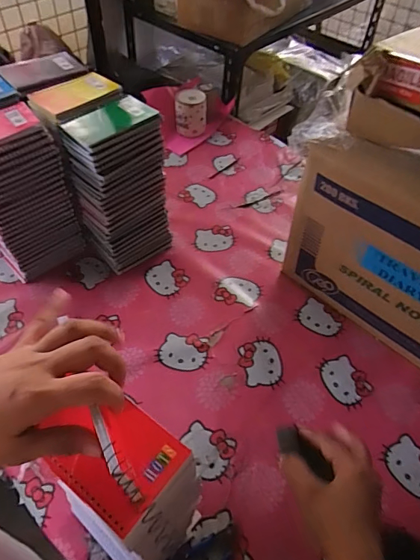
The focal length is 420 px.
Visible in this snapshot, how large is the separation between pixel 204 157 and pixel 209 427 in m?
0.69

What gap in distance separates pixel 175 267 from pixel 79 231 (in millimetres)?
197

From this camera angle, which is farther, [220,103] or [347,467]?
[220,103]

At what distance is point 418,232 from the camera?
0.55 m

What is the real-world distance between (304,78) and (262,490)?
52.67 inches

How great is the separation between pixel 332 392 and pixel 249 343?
157 millimetres

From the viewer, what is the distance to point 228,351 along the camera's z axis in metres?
0.71

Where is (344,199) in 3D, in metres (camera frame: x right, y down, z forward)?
(0.193, -0.116, 0.597)

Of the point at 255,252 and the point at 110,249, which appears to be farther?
the point at 255,252

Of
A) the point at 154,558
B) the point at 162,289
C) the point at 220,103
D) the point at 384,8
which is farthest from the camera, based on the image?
the point at 384,8

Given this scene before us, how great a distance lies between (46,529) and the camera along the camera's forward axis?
1.765ft

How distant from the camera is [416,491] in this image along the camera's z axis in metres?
0.58

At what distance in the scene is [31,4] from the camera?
3.814 ft

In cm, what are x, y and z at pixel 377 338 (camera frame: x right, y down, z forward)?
(29.2, 10.3, 72.6)

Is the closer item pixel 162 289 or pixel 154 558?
pixel 154 558

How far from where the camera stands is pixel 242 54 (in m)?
1.10

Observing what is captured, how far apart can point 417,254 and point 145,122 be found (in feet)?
1.44

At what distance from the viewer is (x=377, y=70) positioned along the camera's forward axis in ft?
1.65

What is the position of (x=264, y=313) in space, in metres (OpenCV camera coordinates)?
(0.100, 0.061, 0.759)

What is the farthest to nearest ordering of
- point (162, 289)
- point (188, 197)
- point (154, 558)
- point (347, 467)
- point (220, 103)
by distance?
point (220, 103)
point (188, 197)
point (162, 289)
point (154, 558)
point (347, 467)

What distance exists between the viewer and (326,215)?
25.34 inches

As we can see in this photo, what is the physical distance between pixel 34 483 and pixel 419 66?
72.7cm

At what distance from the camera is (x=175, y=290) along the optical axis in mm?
796
